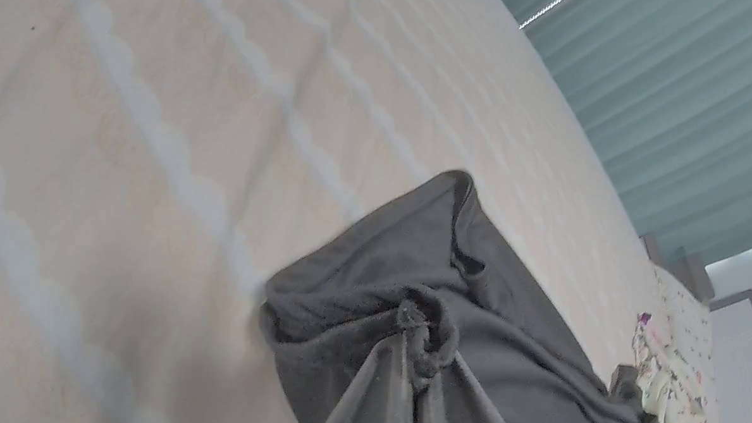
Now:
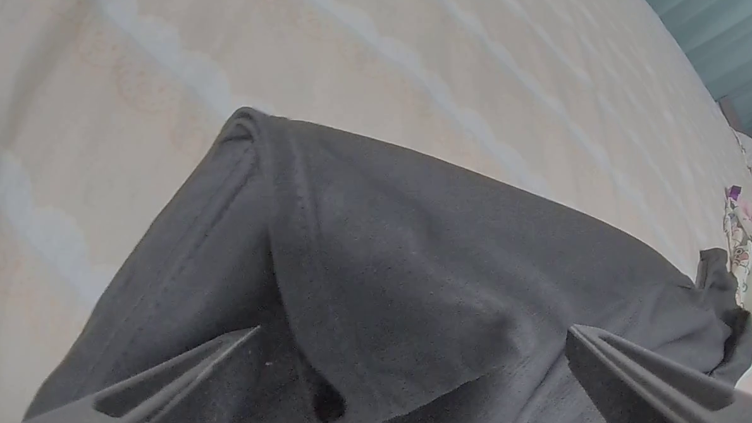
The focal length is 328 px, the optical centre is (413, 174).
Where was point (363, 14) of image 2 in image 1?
[428, 172]
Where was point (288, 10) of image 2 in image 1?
[392, 164]
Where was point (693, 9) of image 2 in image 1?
[633, 156]
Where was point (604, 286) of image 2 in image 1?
[541, 368]
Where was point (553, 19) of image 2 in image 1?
[525, 176]
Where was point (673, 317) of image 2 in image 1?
[585, 400]
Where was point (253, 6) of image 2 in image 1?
[375, 156]
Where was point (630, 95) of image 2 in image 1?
[569, 237]
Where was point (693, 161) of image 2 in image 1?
[611, 290]
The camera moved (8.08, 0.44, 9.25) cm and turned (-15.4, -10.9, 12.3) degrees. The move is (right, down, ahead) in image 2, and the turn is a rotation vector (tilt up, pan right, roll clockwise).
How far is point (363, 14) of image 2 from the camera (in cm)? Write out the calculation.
Match in image 1: (428, 172)
Lens distortion: too large to triangulate
Depth by eye ≈ 16.3 cm
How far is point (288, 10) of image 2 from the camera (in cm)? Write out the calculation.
Match in image 1: (392, 164)
Lens distortion: too large to triangulate
Depth by eye ≈ 14.0 cm
